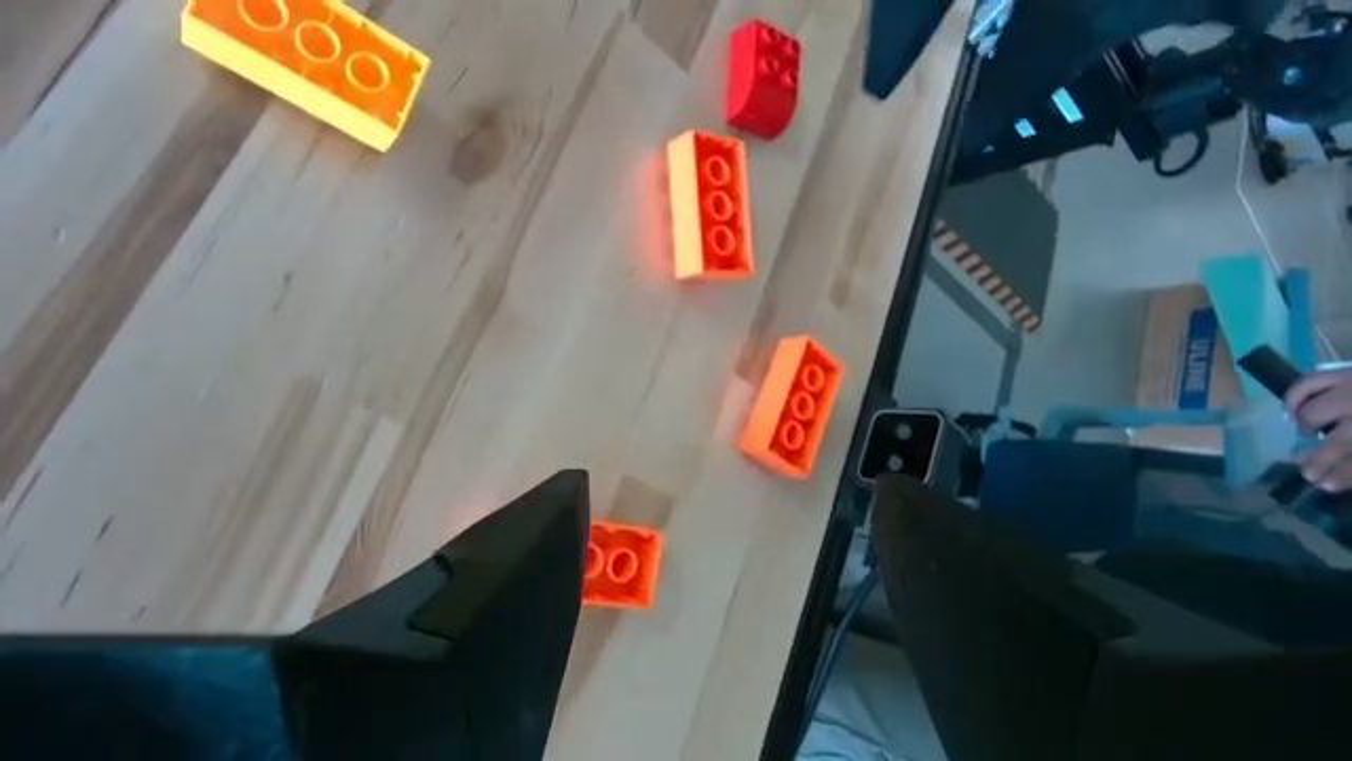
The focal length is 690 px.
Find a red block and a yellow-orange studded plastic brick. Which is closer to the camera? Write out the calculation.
Red block: pixel (767, 51), depth ≈ 33.6 cm
Yellow-orange studded plastic brick: pixel (303, 45), depth ≈ 21.4 cm
Depths: 21.4 < 33.6
Closer to the camera: yellow-orange studded plastic brick
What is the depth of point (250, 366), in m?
0.221
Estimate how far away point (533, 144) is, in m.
0.283
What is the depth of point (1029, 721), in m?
0.068
